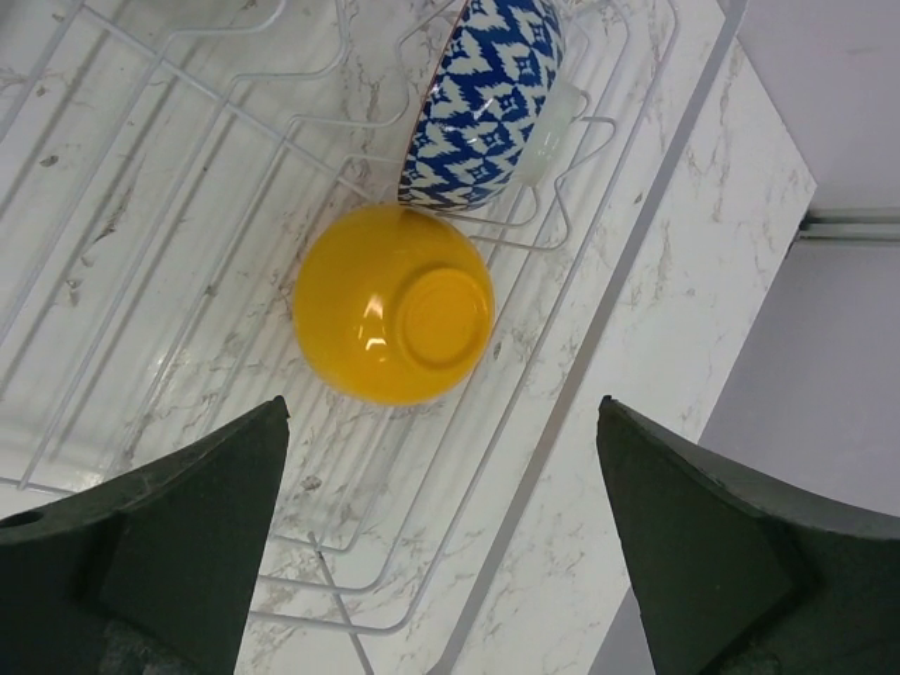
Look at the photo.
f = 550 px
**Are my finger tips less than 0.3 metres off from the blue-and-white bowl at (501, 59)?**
yes

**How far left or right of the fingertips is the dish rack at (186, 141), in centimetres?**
My estimate is 12.2 centimetres left.

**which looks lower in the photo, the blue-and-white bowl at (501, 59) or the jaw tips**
In the photo, the jaw tips appear lower than the blue-and-white bowl at (501, 59).

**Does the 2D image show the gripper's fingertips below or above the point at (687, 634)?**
In the 2D image, the gripper's fingertips are above the point at (687, 634).

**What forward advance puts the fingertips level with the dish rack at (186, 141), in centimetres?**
16.2 centimetres or so.

